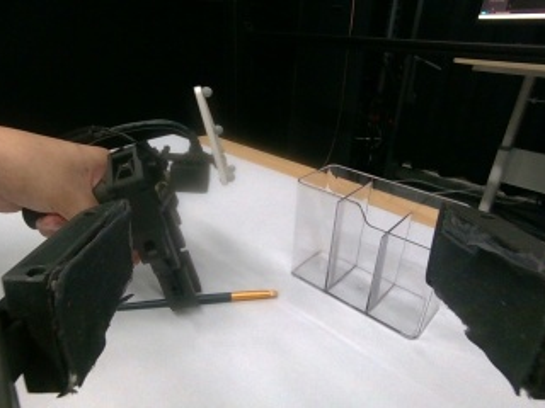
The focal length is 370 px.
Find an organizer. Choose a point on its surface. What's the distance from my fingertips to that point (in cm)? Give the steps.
Where the fingertips would meet: at (272, 225), depth ≈ 11.2 cm
Organizer: at (349, 199), depth ≈ 29.6 cm
Ahead = object depth - fingertip depth = 29.6 - 11.2 = 18.4 cm
Right of the fingertips ≈ 7.7 cm
Down from the fingertips ≈ -1.0 cm
Total distance = √(ahead² + right² + down²) = √(18.4² + 7.7² + (-1.0)²) = 20.0 cm
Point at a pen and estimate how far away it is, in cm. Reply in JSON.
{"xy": [244, 294], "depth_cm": 33.5}
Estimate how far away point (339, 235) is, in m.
0.31
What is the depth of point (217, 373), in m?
0.27
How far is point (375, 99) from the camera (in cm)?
199.0
